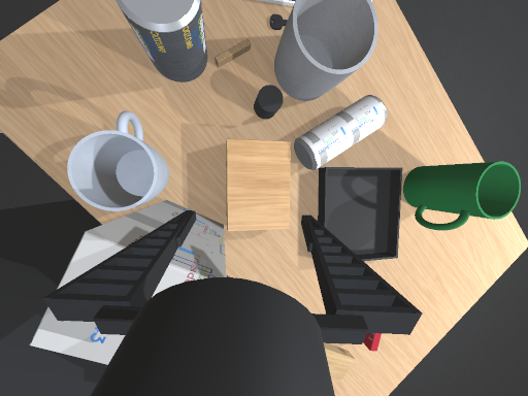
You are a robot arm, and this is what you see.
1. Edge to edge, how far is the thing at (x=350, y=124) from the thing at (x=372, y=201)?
About 0.7 centimeters.
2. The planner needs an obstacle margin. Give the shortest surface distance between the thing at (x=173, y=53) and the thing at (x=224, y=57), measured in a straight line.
About 1.0 centimeters.
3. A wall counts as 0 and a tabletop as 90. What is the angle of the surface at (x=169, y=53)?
About 0°.
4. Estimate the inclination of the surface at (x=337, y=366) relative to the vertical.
About 76°.
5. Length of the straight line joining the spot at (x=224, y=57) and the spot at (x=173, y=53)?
About 8.5 centimeters.
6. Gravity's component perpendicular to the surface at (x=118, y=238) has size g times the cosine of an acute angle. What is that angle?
About 89°.
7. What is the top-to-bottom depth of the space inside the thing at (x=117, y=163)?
About 7.7 centimeters.
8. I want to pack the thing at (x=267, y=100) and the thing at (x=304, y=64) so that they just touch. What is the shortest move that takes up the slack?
About 1.9 centimeters.
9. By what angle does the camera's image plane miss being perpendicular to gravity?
About 12°.
